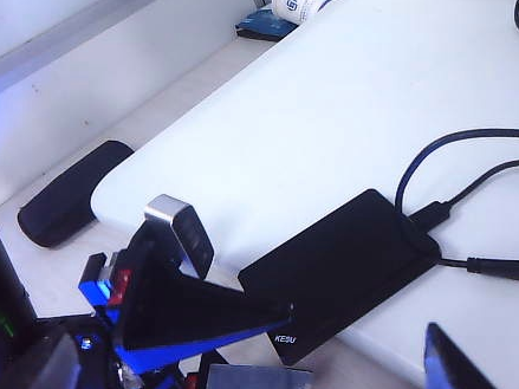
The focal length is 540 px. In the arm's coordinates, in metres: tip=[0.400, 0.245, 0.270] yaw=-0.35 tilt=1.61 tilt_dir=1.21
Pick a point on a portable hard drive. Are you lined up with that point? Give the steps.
Portable hard drive: at (344, 271)
Where the gripper would land if lowered vertically: below the picture
Error right in the picture ~ -0.022 m
Error up in the picture ~ 0.190 m
Picture right, in the arm's axes = (cos(yaw), sin(yaw)) = (cos(-0.35), sin(-0.35)) = (0.939, -0.343)
Picture up, in the arm's axes = (-sin(yaw), cos(yaw)) = (0.343, 0.939)
Move = error right * picture right + error up * picture up = -0.022 * (0.939, -0.343) + 0.190 * (0.343, 0.939) = (0.045, 0.186) m
New position = tip + move = (0.400, 0.245) + (0.045, 0.186) = (0.445, 0.431) m
Distance to move = sqrt(0.045**2 + 0.186**2) = 0.191 m
Lined up (within 0.02 m)? 0.191 >= 0.02, so no
